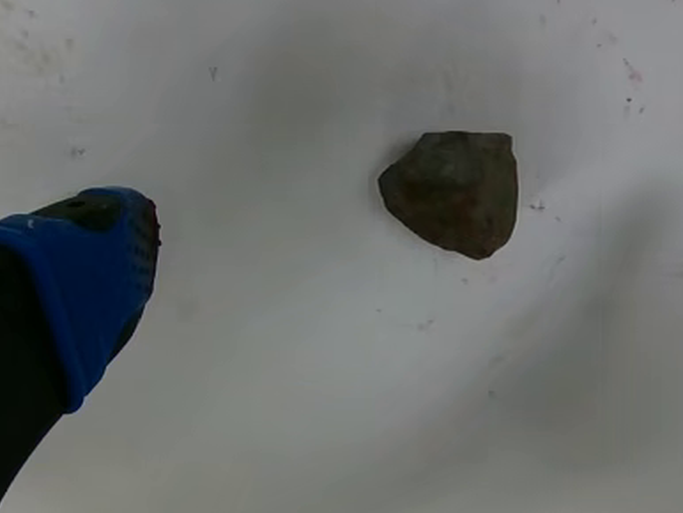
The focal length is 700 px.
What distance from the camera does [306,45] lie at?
0.125 metres

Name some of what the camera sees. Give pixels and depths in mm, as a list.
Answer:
- white paper (342, 492): 183 mm
- dark mineral (455, 191): 117 mm

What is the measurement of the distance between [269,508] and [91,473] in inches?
1.82

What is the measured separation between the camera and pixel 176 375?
165mm

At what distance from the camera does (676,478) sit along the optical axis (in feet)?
0.581

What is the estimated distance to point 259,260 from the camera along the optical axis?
14.8 centimetres

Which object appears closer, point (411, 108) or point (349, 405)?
point (411, 108)

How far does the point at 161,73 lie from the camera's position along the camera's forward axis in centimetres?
12.9

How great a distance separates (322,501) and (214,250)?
78 mm

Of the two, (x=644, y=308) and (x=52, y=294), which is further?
(x=644, y=308)

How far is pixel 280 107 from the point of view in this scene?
131 millimetres

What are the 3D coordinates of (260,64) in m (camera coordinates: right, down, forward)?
(-0.015, -0.035, 0.127)

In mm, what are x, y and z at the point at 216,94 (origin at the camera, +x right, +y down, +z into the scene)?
(-23, -30, 130)

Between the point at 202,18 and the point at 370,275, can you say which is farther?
the point at 370,275

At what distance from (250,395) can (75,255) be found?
82 mm

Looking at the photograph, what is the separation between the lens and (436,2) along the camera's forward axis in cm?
12.0

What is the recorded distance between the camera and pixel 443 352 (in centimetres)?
15.9
